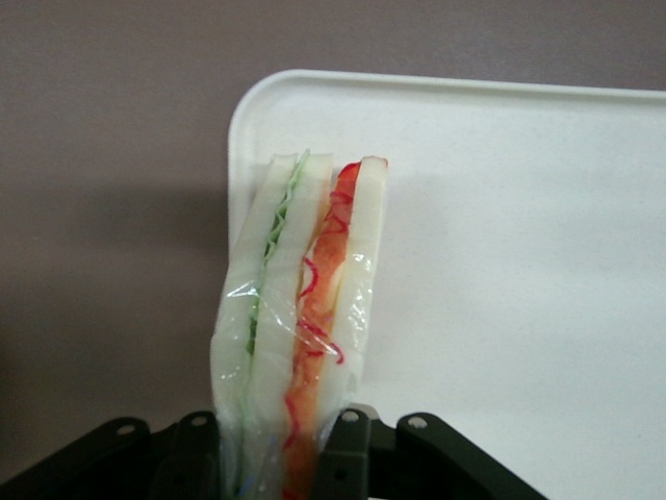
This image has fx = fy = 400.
pixel of the wrapped sandwich: x=303, y=314
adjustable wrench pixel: can't see any adjustable wrench
the tray at x=520, y=261 depth (from camera) (mm): 218
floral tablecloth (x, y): not in this picture
